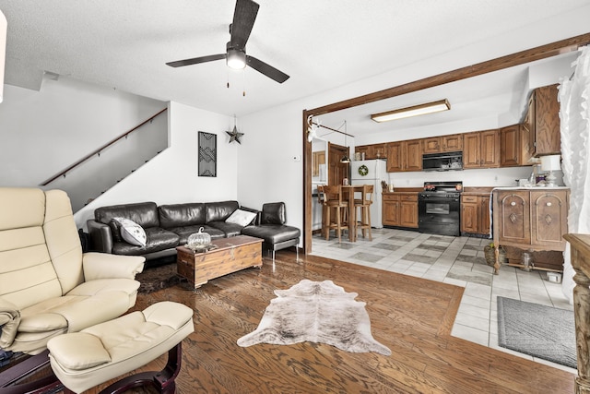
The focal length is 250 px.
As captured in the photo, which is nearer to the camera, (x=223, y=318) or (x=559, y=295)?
(x=223, y=318)

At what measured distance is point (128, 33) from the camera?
257 centimetres

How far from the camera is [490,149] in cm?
544

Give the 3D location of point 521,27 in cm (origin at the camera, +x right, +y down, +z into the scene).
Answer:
(228, -171, 249)

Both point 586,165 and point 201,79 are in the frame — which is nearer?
point 586,165

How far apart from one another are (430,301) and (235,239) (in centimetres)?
240

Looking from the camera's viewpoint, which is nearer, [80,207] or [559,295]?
[559,295]

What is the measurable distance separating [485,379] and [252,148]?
4.83 m

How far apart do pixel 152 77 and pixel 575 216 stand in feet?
17.1

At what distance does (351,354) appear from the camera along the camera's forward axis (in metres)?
1.66

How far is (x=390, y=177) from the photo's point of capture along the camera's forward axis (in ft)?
23.2

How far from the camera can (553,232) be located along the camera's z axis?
2844 millimetres

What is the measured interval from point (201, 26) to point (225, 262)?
2532mm

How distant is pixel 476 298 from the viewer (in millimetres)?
2490

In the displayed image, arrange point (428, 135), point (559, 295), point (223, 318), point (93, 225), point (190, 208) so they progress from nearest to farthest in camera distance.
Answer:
point (223, 318) → point (559, 295) → point (93, 225) → point (190, 208) → point (428, 135)

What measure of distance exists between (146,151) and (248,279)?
12.8 ft

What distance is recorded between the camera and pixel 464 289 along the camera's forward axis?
2.72 meters

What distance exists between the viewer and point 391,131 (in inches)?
269

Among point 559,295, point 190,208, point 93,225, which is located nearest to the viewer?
point 559,295

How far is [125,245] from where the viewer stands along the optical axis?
314 centimetres

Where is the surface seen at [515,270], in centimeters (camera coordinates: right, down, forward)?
(292, 97, 327)

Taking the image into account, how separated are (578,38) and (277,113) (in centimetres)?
386

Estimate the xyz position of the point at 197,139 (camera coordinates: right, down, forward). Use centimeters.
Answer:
(-195, -114, 496)
